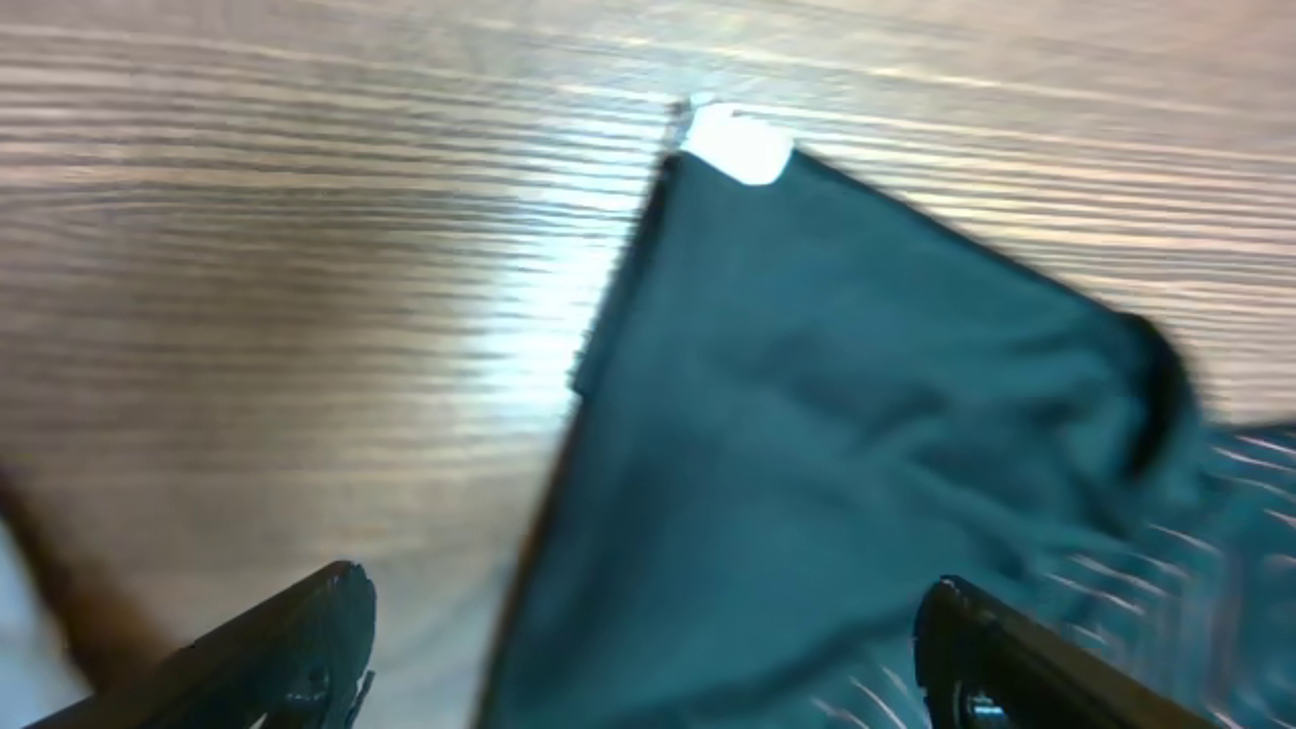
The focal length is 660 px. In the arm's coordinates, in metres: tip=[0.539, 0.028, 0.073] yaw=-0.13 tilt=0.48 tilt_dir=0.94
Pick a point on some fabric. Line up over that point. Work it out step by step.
Fabric: pixel (879, 418)
Where the gripper would land: (575, 484)
Offset right in the image ≈ 0.088 m
Offset up in the image ≈ 0.016 m
Image right, in the arm's axes = (cos(yaw), sin(yaw)) = (cos(-0.13), sin(-0.13)) = (0.992, -0.130)
Image up, in the arm's axes = (-sin(yaw), cos(yaw)) = (0.130, 0.992)
Move = offset right × image right + offset up × image up = 0.088 × (0.992, -0.130) + 0.016 × (0.130, 0.992) = (0.089, 0.004) m
Goal = tip + move = (0.539, 0.028) + (0.089, 0.004) = (0.628, 0.032) m
Length of the move = √(0.089² + 0.004²) = 0.089 m
Lined up already (within 0.02 m)? 0.089 ≥ 0.02, so no
